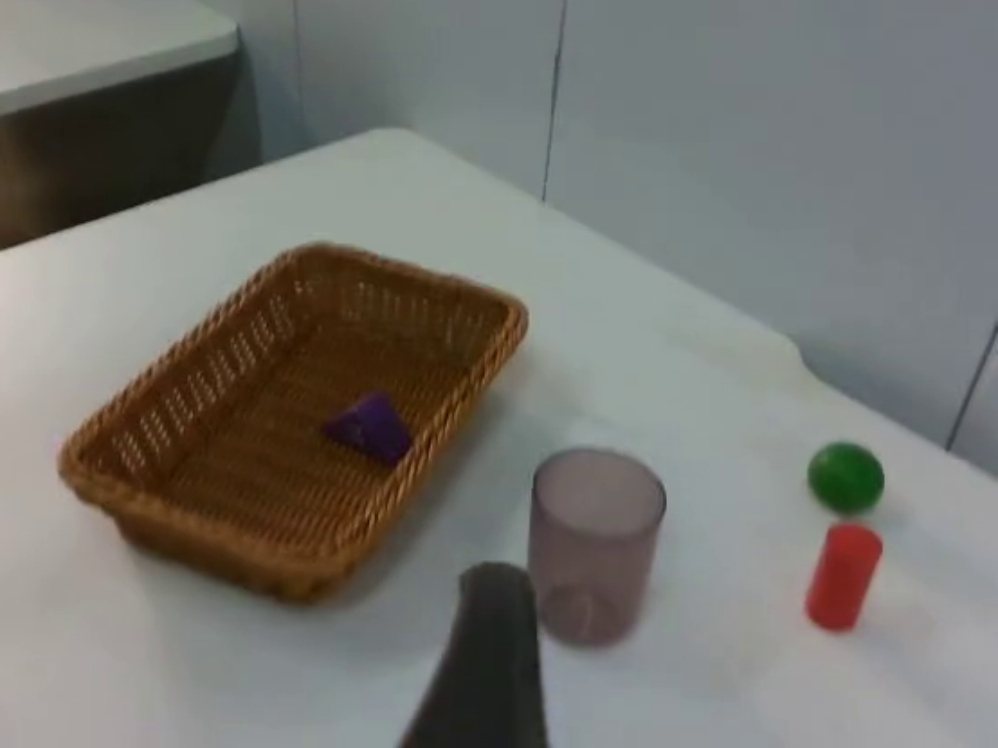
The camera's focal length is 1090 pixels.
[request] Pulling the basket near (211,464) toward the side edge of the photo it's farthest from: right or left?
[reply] right
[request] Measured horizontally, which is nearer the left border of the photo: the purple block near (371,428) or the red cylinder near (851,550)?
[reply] the purple block
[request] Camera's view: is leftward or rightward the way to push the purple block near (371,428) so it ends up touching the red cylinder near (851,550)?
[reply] rightward
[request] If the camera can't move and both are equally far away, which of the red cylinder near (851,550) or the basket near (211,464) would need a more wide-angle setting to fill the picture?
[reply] the basket
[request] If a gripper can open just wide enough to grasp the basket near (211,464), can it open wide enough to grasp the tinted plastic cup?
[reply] yes
